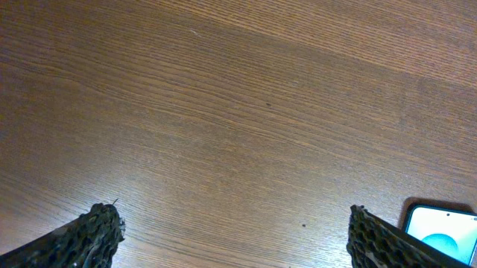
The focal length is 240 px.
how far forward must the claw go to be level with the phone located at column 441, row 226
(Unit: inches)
4.9 inches.

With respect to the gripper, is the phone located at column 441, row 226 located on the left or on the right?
Right.

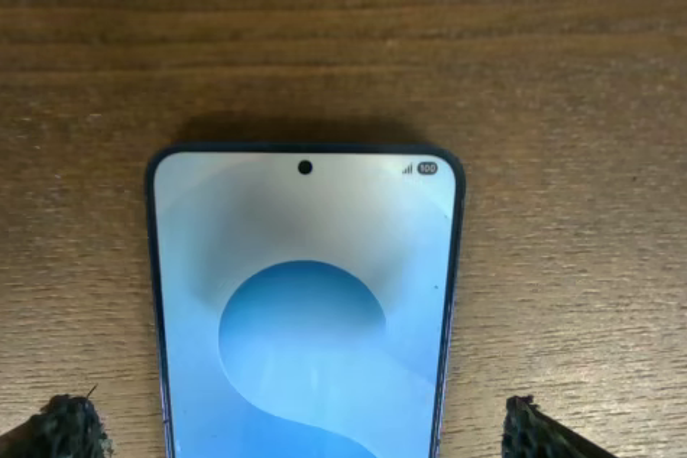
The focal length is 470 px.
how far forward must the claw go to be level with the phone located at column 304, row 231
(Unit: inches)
1.5 inches.

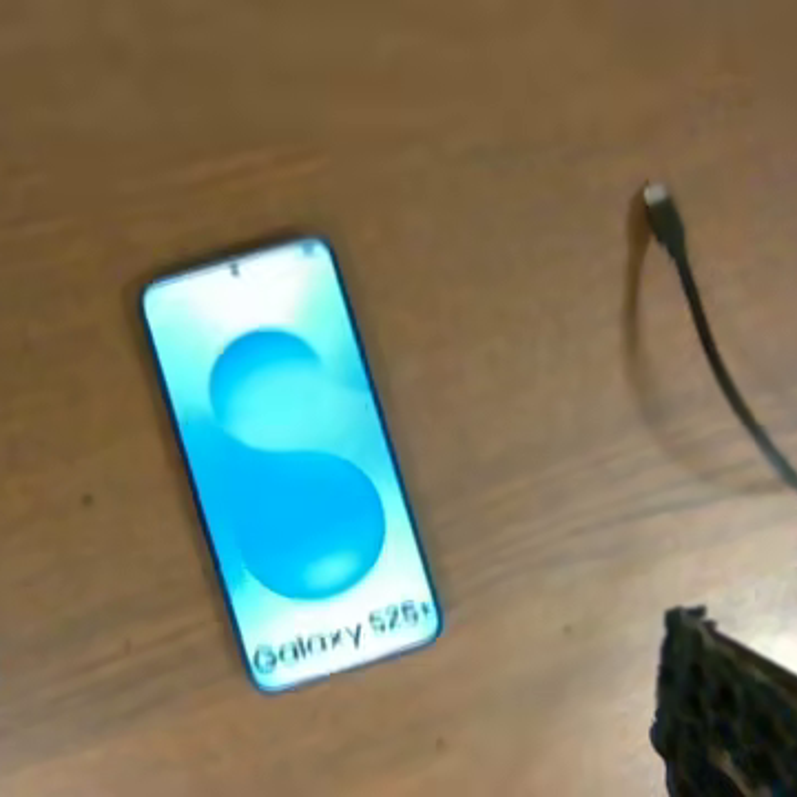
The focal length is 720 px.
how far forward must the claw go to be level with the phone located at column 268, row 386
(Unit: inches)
6.7 inches.

